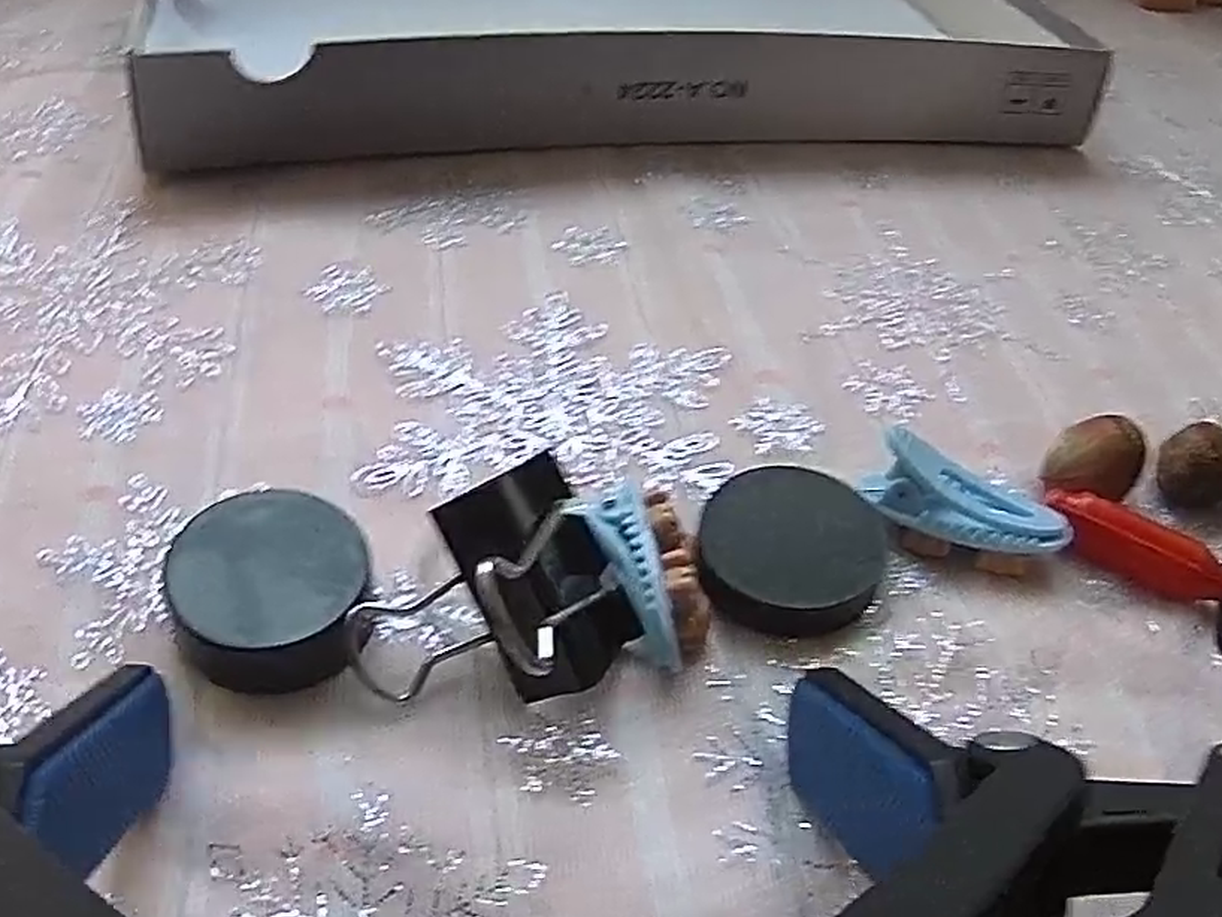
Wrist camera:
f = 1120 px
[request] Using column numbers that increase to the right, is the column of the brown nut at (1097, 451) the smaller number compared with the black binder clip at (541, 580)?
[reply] no
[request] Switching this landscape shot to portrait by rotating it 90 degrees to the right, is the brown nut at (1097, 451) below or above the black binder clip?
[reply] below
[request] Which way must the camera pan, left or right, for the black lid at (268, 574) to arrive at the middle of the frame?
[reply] left
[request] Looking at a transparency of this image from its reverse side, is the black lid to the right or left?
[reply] right
